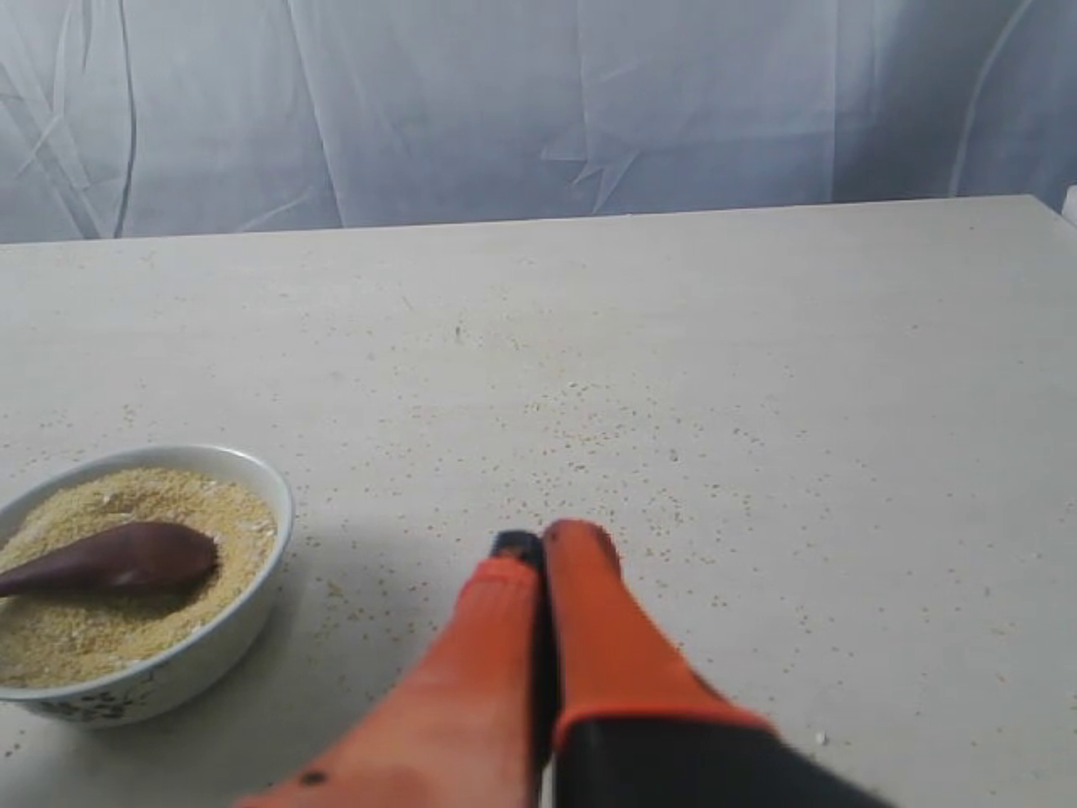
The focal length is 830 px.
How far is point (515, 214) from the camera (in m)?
0.77
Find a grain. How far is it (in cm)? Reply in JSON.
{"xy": [58, 638], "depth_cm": 30.0}
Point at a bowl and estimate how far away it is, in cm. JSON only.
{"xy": [159, 682], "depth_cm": 27.7}
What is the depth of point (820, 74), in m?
0.68
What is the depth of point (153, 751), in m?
0.30
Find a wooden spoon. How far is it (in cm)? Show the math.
Position in the image: (137, 556)
Edge pixels: (107, 531), (108, 590)
Apparent size = √((108 − 107)² + (590 − 531)²) = 59 px
True size ≈ 2.2 cm
Distance from the camera = focal length × true size ÷ apparent size = 830 × 2.2 ÷ 59 = 30.9 cm
